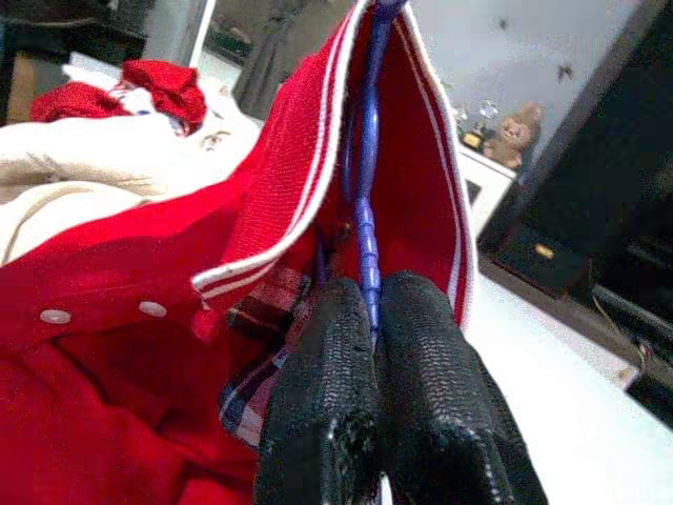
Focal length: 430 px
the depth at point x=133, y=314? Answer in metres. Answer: 0.190
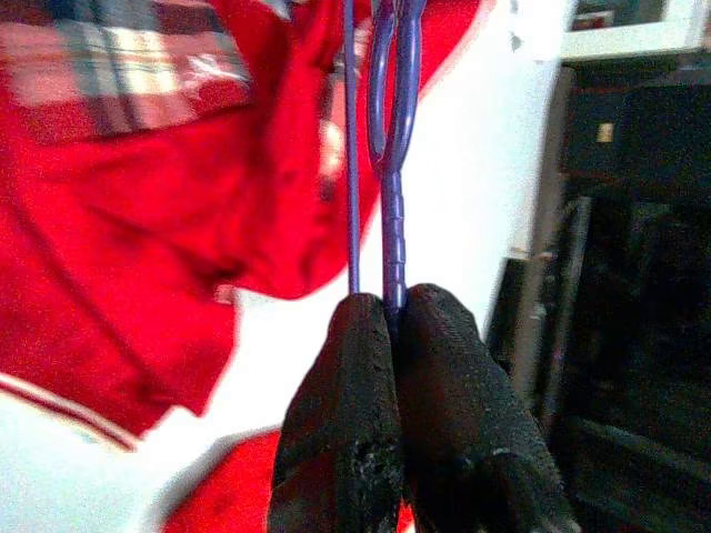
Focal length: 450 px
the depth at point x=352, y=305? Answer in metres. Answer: 0.086
